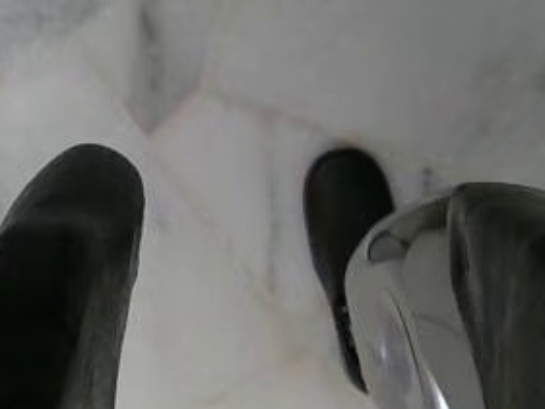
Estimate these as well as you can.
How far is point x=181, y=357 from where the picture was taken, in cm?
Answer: Maybe 65.7 centimetres.
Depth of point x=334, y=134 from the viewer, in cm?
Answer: It's roughly 62.3 centimetres from the lens.
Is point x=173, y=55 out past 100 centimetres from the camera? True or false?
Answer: false
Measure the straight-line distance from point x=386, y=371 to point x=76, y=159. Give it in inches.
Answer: About 9.6 inches apart.
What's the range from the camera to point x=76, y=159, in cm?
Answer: Roughly 9.7 centimetres from the viewpoint.
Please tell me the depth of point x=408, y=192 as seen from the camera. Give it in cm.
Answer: It's roughly 63.1 centimetres from the lens.
